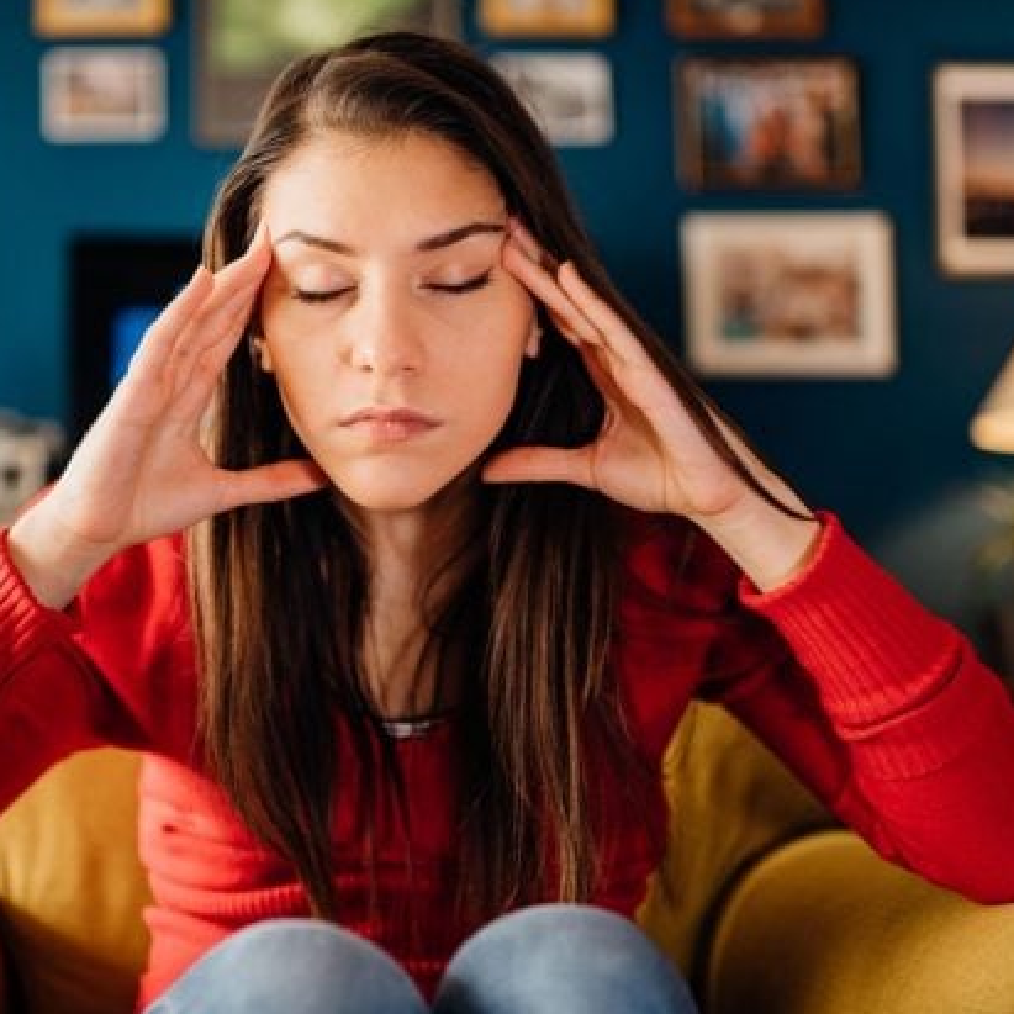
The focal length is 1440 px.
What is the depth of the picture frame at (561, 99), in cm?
319.5
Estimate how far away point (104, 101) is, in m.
3.158
